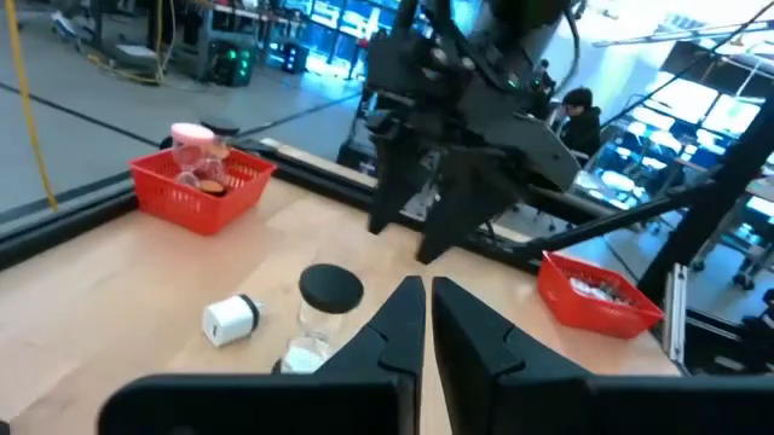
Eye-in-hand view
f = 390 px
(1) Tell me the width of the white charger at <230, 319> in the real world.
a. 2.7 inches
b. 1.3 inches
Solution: b
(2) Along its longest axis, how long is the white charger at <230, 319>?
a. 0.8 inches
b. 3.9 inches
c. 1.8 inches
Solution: c
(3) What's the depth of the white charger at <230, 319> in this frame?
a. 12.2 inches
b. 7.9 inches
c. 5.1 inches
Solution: a
